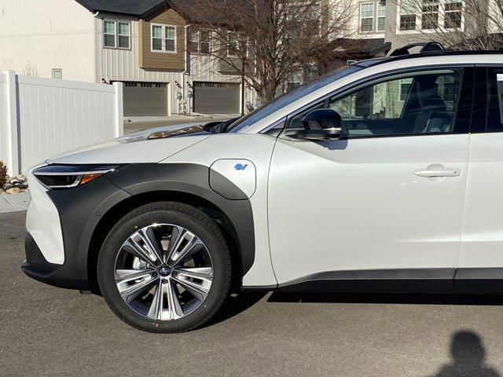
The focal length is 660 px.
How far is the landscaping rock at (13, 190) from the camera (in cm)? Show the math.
Endpoints: (5, 191), (20, 189)
True span ≈ 22.6 cm
Apparent span = √((20 − 5)² + (191 − 189)²) = 15 px
Distance from the camera = focal length × true span / apparent span = 660 × 22.6 / 15 = 994.4 cm
